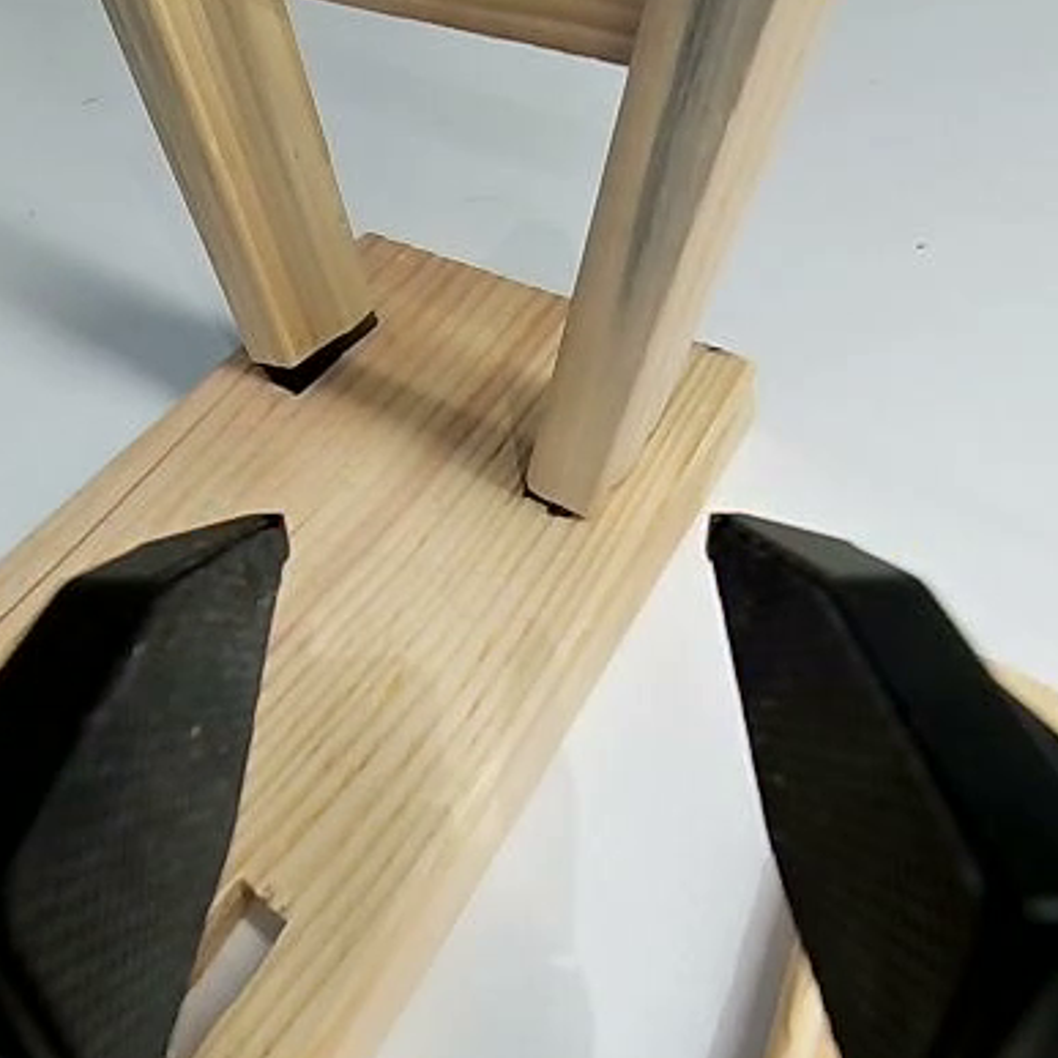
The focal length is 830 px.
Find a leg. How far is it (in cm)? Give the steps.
Location: (209, 47)
Opposite edges: (138, 84), (289, 27)
Span in the image = √((289 - 138)² + (84 - 27)²) = 161 px
Actual span ≈ 3.7 cm
Distance = focal length × actual span / span in the image = 830 × 3.7 / 161 = 19.1 cm
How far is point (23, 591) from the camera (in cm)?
19.9
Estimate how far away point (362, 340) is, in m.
0.24
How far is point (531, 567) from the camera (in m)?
0.19
